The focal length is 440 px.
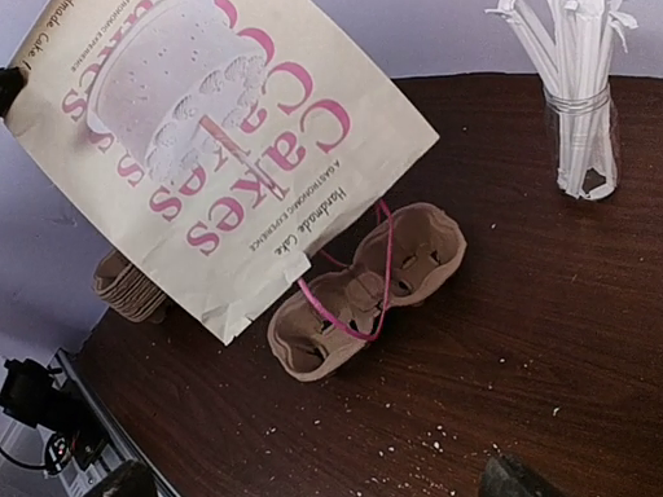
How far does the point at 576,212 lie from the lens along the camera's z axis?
40.0cm

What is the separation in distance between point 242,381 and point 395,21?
0.578 meters

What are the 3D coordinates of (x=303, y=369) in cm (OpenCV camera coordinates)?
(-2.6, 11.4, 40.4)

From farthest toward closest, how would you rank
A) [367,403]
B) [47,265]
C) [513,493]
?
1. [47,265]
2. [367,403]
3. [513,493]

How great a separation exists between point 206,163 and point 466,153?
1.186ft

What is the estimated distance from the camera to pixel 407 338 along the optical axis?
41.2 centimetres

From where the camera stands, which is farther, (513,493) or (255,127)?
(255,127)

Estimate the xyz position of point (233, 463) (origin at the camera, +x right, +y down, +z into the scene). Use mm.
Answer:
(-99, 223, 409)

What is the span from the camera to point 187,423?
0.471 metres

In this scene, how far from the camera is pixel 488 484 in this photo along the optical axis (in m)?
0.093

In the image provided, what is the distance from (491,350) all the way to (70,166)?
37.0 centimetres

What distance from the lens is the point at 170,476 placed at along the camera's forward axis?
431 mm

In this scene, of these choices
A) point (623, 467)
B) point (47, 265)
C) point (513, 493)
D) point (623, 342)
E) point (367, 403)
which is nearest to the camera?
point (513, 493)

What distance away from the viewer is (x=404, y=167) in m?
0.287

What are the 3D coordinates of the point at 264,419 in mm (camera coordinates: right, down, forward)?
(-68, 178, 428)

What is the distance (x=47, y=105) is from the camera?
0.259m

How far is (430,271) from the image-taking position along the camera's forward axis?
42.9 cm

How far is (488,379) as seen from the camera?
1.139 feet

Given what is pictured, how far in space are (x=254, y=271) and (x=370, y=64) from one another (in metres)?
0.159

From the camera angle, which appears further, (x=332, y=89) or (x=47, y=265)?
(x=47, y=265)

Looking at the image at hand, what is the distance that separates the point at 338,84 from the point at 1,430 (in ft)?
2.806

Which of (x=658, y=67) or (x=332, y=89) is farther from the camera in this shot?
(x=658, y=67)

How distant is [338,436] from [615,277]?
0.959 feet
